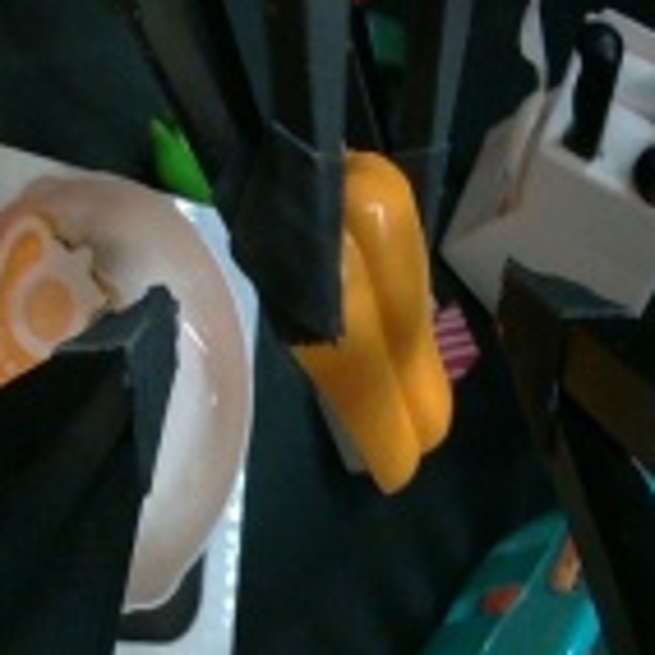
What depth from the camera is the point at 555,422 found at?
5.04 inches

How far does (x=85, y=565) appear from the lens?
114 millimetres

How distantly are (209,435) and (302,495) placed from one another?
0.062m

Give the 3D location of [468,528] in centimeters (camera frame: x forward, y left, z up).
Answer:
(37.7, -7.0, -7.5)

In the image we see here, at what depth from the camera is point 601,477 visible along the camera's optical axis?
0.121m

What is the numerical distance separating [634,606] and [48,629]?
0.086 meters

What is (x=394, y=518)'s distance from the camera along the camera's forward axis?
1.170ft

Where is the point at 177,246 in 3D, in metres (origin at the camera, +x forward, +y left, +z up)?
(0.280, 0.058, 0.024)

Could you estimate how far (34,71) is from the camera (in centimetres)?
29.8

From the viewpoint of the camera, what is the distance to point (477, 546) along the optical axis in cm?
37.7

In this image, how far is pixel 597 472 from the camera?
0.121m

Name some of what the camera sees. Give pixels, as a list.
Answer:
- white rack (615, 145)

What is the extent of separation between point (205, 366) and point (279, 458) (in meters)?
0.058

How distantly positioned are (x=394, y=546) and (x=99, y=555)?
0.254m

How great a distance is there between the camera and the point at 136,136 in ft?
1.042
